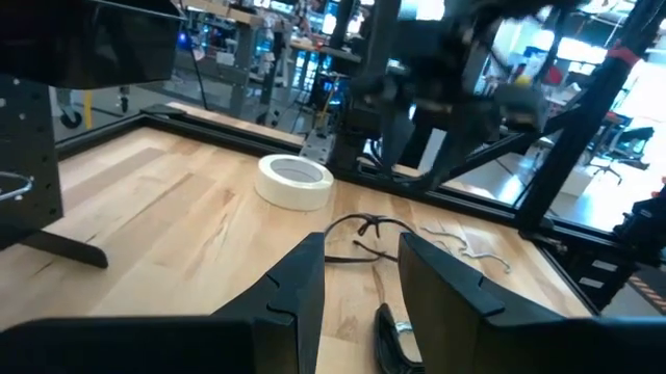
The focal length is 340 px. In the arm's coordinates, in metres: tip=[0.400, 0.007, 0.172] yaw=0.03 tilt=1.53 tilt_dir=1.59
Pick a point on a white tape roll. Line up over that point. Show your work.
White tape roll: at (295, 179)
Where the gripper would land: below the image
Offset right in the image ≈ -0.040 m
Offset up in the image ≈ 0.387 m
Image right, in the arm's axes = (cos(yaw), sin(yaw)) = (cos(0.03), sin(0.03)) = (1.000, 0.030)
Image up, in the arm's axes = (-sin(yaw), cos(yaw)) = (-0.030, 1.000)
Move = offset right × image right + offset up × image up = -0.040 × (1.000, 0.030) + 0.387 × (-0.030, 1.000) = (-0.052, 0.386) m
Goal = tip + move = (0.400, 0.007) + (-0.052, 0.386) = (0.348, 0.393) m
Length of the move = √((-0.052)² + 0.386²) = 0.389 m
Lined up before moving (within 0.02 m)? 0.389 ≥ 0.02, so no
